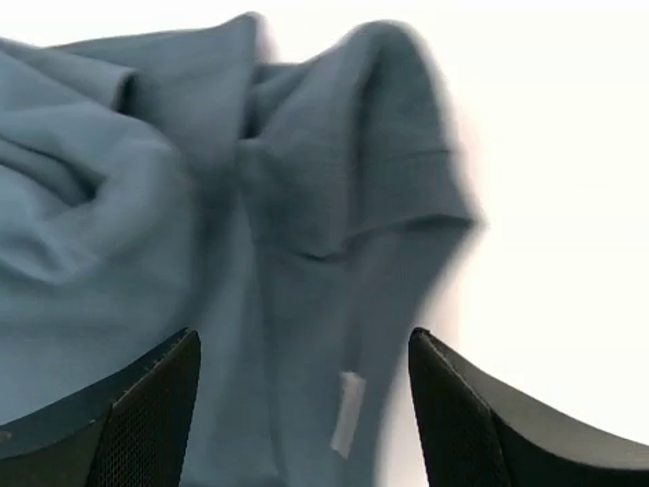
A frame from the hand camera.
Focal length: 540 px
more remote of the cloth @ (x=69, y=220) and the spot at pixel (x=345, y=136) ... The spot at pixel (x=345, y=136)
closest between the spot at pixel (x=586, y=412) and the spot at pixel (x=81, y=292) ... The spot at pixel (x=81, y=292)
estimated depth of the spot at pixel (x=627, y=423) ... 182 mm
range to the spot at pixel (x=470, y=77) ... 215 mm
